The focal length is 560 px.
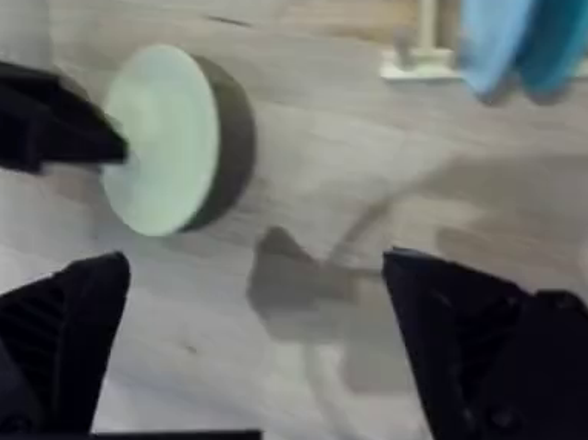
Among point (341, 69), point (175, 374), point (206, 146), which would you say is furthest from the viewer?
point (175, 374)

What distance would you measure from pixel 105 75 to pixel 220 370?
0.212 meters

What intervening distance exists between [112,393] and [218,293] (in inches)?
4.19

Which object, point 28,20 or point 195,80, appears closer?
point 195,80

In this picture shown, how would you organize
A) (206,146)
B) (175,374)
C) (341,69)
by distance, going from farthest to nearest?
(175,374) → (341,69) → (206,146)

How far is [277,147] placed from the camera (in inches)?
13.73

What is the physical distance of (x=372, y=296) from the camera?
1.109 ft

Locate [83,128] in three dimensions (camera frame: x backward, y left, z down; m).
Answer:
(-0.327, 0.126, -0.055)

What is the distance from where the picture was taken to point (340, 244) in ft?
1.121

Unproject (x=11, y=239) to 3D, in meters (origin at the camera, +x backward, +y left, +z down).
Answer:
(-0.393, 0.205, 0.015)

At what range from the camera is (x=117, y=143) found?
0.346 meters

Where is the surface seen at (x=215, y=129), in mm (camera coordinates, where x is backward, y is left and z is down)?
(-310, 44, -50)

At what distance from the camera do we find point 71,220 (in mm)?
382

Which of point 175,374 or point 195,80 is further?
point 175,374

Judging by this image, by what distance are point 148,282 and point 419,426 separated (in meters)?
0.192

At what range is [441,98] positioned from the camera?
0.327 meters

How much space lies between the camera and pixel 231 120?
355 millimetres

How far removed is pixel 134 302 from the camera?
0.372 meters

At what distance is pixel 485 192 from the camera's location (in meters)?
0.323

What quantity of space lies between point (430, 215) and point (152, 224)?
0.166 m

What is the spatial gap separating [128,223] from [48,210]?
0.075m

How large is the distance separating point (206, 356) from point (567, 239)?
22.4 centimetres
